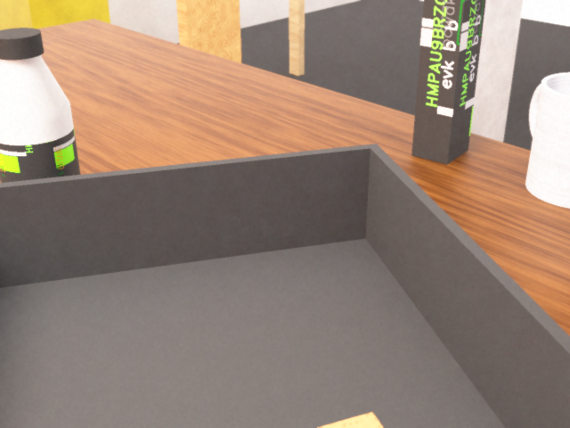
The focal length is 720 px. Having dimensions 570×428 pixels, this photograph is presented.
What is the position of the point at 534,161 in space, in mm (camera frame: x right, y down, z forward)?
(208, -43, 601)

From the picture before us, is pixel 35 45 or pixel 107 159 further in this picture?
pixel 107 159

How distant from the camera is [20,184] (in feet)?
1.492

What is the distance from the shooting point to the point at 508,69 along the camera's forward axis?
251.7 centimetres

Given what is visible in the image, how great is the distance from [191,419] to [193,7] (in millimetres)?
1462

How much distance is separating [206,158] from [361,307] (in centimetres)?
28.0

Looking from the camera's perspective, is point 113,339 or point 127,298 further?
point 127,298

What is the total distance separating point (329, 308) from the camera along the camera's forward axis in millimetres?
457

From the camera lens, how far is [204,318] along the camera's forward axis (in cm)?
44.8

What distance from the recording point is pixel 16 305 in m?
0.462

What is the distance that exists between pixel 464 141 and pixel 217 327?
34.8 cm

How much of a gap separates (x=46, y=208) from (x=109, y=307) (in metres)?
0.076

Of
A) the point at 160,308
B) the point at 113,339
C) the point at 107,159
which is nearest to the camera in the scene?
the point at 113,339

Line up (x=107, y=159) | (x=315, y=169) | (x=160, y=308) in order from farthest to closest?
(x=107, y=159), (x=315, y=169), (x=160, y=308)

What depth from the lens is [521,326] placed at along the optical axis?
0.336 meters

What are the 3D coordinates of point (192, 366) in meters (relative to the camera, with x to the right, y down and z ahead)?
(-0.052, 0.086, 0.407)

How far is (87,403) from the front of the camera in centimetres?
38.1

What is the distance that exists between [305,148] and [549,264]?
0.275m

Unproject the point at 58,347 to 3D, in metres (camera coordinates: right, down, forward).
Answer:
(-0.133, 0.078, 0.423)

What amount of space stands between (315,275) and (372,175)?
0.081 m

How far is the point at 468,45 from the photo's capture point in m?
0.628

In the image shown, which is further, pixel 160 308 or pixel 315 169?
pixel 315 169

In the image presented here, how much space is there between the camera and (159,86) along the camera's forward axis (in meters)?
0.887
